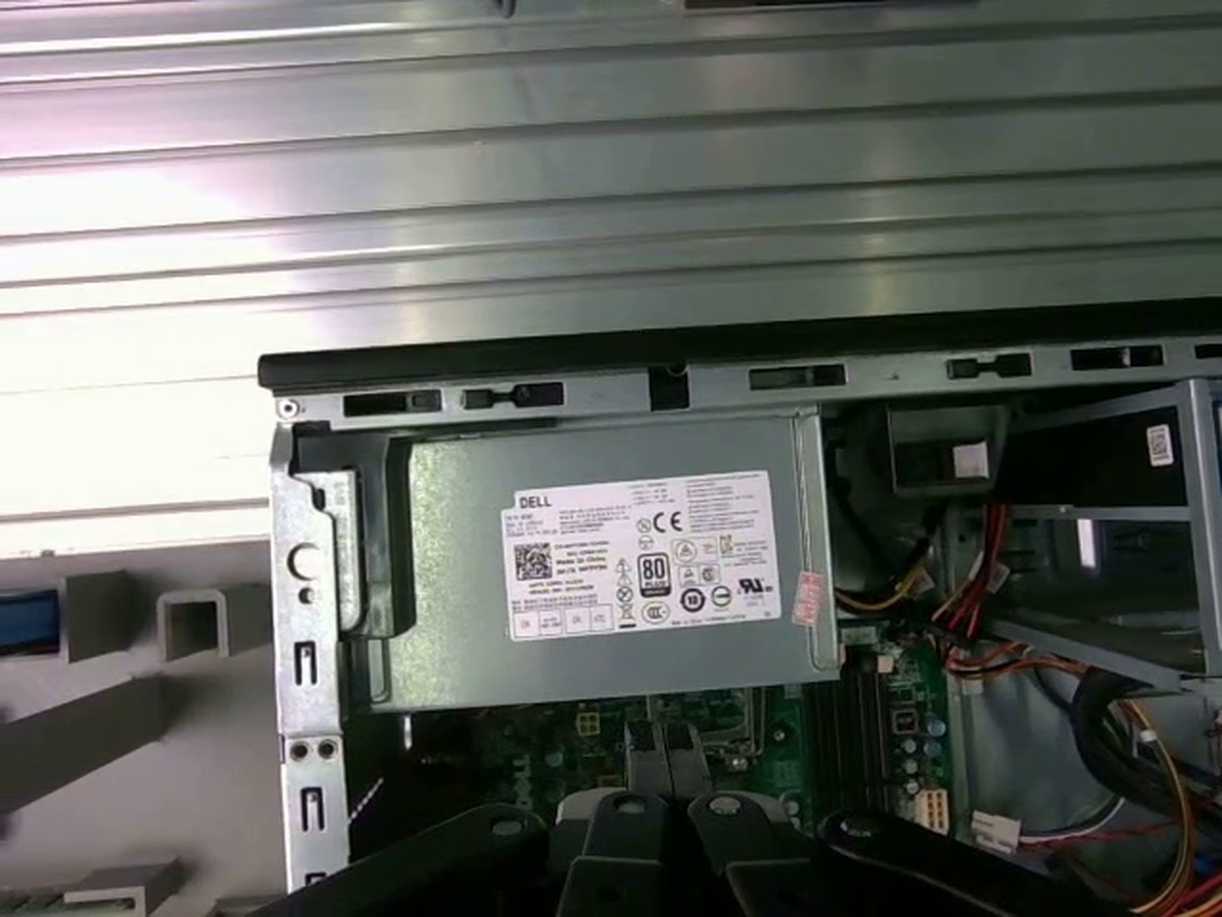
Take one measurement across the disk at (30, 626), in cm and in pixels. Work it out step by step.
Physical size ≈ 2.5 cm
Endpoints: (30, 593), (30, 654)
Apparent size = 654 - 593 = 61 px
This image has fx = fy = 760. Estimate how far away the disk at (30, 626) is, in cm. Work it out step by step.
Depth = focal length * physical size / apparent size = 760 * 2.5 / 61 = 31.1 cm
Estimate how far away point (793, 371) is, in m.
0.21
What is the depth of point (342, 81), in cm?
38.2
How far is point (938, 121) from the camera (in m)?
0.39
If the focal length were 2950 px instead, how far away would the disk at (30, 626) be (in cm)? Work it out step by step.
Depth = focal length * physical size / apparent size = 2950 * 2.5 / 61 = 120.9 cm
